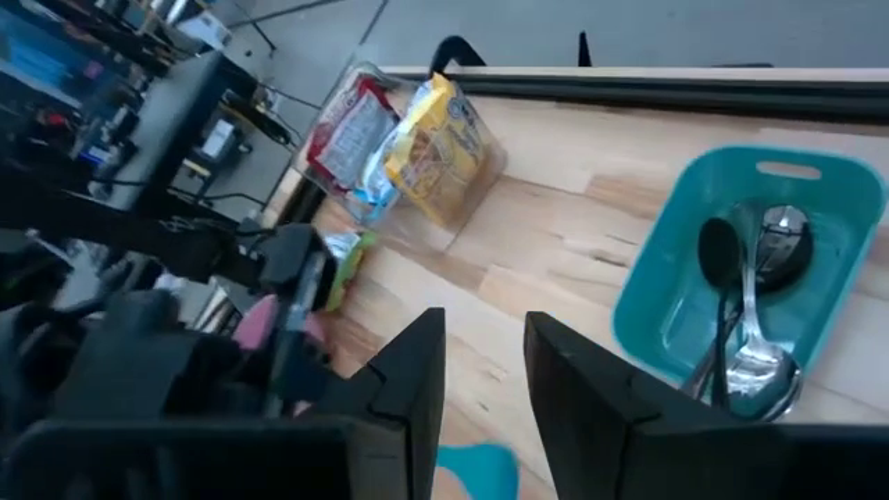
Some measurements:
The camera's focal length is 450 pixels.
left or right to line up w/ the small teal bin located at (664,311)? Right.
Tell me the along-axis distance from the gripper's tips to the small teal bin. Approx. 0.190m.
